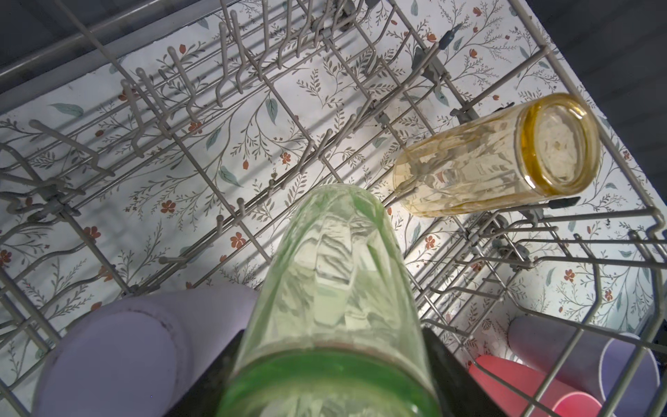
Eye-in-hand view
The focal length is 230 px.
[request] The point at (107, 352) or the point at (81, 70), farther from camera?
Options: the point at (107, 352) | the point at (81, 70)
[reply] the point at (81, 70)
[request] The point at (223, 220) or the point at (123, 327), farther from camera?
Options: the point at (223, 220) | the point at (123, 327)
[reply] the point at (223, 220)
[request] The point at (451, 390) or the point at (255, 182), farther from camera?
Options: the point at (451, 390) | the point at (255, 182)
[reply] the point at (255, 182)
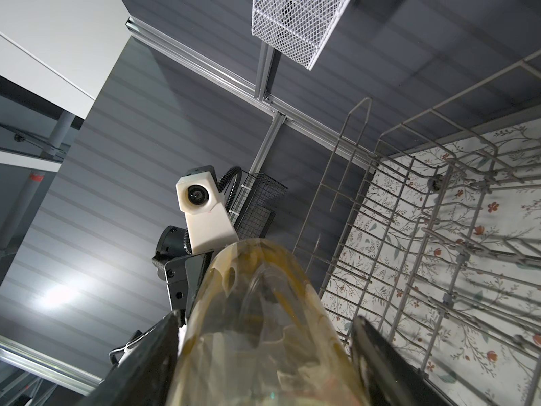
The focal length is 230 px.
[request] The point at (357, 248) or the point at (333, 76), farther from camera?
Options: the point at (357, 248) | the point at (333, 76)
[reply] the point at (357, 248)
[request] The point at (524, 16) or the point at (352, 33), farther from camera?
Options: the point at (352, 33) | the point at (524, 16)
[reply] the point at (352, 33)
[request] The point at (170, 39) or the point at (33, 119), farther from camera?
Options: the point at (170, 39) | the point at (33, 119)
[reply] the point at (33, 119)
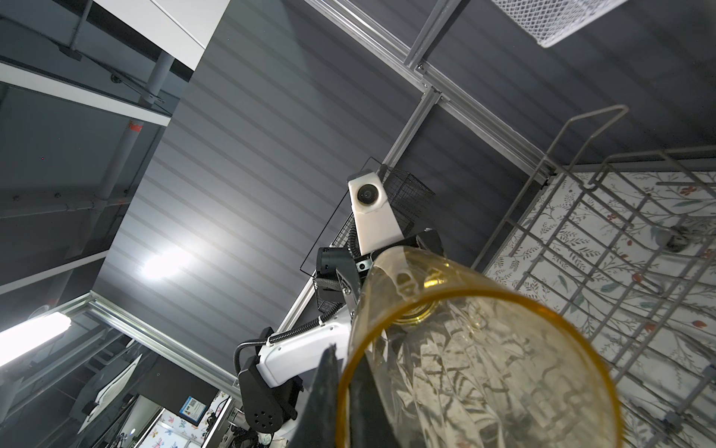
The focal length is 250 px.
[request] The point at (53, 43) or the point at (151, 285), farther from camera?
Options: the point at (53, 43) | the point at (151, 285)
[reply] the point at (53, 43)
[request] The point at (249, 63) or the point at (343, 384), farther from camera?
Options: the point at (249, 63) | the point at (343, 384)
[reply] the point at (249, 63)
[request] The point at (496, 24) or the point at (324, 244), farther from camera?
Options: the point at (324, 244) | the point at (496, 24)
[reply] the point at (324, 244)
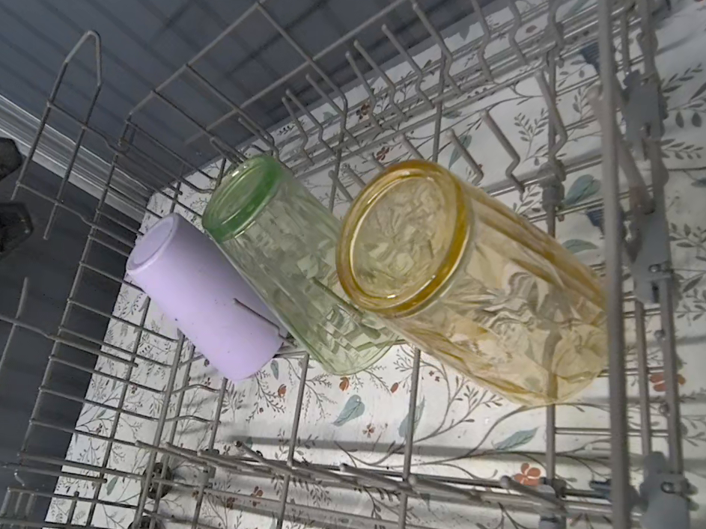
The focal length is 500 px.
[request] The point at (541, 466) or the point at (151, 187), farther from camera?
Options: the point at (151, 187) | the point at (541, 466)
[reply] the point at (151, 187)
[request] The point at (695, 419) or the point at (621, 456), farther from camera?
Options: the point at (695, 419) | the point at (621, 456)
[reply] the point at (695, 419)
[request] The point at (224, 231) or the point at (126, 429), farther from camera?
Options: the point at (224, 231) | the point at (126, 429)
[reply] the point at (126, 429)
